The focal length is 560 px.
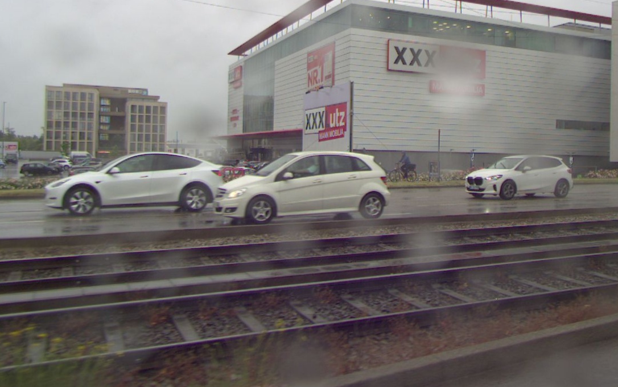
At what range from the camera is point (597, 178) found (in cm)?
3489

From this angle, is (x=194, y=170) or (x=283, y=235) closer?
(x=283, y=235)

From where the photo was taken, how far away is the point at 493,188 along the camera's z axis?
20162mm

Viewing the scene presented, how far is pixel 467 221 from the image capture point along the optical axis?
12961 mm

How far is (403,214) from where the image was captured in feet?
41.4

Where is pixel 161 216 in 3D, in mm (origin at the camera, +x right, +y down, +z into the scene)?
(-3952, 583, 15436)

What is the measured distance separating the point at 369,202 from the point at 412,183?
1662 cm

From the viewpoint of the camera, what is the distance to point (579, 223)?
12975 mm

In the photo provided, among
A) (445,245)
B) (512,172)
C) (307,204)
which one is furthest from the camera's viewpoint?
(512,172)

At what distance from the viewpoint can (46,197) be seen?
23143 mm

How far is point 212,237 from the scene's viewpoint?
10.7m

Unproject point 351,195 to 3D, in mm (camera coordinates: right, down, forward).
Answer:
(1009, 36, 13258)

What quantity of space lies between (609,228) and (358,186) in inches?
226

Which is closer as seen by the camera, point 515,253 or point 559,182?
point 515,253

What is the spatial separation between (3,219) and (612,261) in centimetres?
1239

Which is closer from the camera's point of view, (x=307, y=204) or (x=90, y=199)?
(x=307, y=204)

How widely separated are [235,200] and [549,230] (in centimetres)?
707

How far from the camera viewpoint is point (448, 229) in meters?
11.5

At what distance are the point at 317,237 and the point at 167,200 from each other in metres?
6.51

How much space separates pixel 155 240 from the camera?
410 inches

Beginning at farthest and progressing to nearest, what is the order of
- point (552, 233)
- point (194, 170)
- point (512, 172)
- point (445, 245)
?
point (512, 172)
point (194, 170)
point (552, 233)
point (445, 245)

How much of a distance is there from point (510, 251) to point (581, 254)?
3.56 ft

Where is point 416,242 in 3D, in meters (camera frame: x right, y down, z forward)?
(2.03, 0.88, 10.61)
